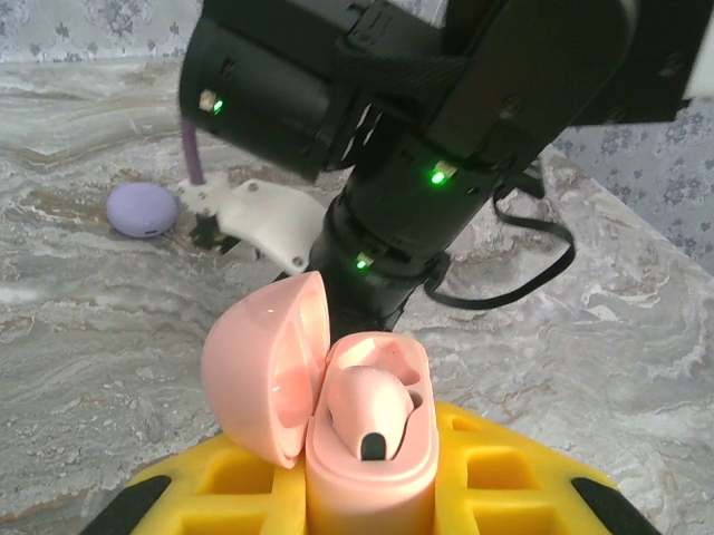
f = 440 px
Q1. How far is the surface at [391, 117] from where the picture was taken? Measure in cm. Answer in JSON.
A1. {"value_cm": 16.7}

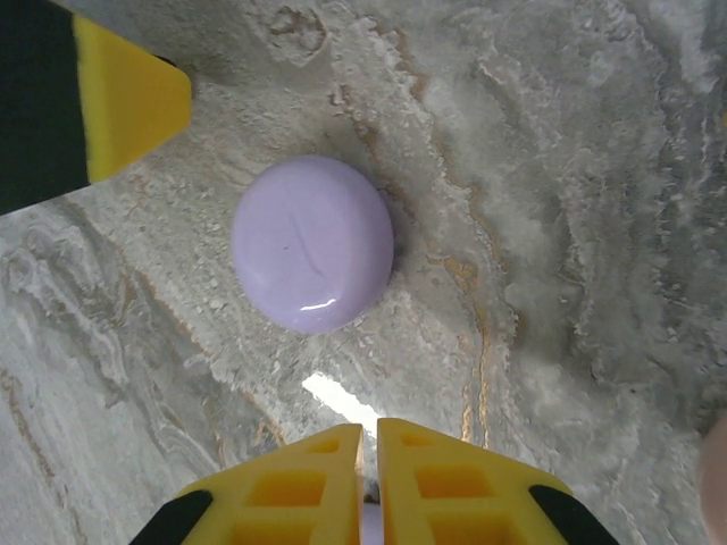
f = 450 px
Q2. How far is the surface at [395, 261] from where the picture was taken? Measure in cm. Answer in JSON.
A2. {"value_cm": 12.7}

